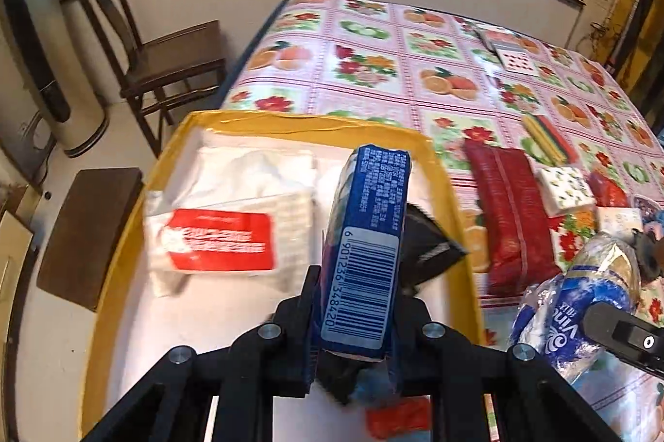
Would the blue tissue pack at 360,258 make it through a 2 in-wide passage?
yes
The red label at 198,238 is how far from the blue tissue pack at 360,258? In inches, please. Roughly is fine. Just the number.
5
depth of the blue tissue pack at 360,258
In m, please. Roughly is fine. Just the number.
0.10
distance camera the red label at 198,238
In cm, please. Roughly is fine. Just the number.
17
